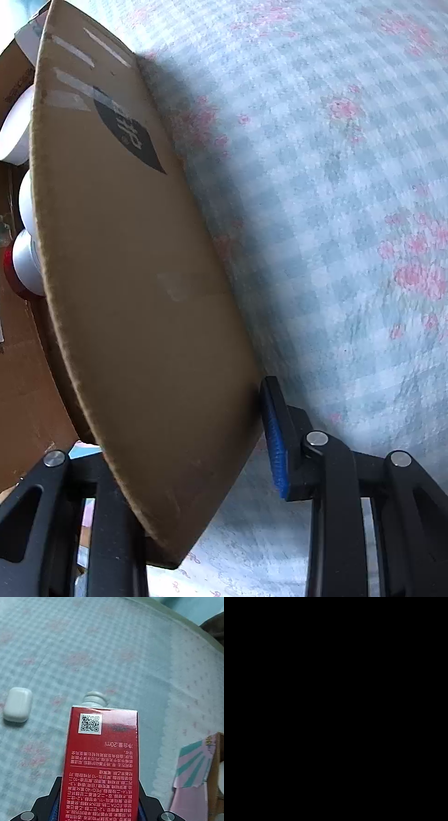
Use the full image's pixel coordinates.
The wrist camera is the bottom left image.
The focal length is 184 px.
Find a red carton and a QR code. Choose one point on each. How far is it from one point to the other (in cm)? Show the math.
Red carton: at (99, 791), depth ~ 8.7 cm
QR code: at (89, 723), depth ~ 9.5 cm
Gap in the image plane ~ 3.4 cm
Depth gap = 9.5 - 8.7 = 0.8 cm
Total distance = sqrt(gap in the image plane**2 + depth gap**2) = sqrt(3.4**2 + 0.8**2) = 3.5 cm
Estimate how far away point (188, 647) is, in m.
0.45
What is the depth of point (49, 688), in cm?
30.9
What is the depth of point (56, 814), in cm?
8.6
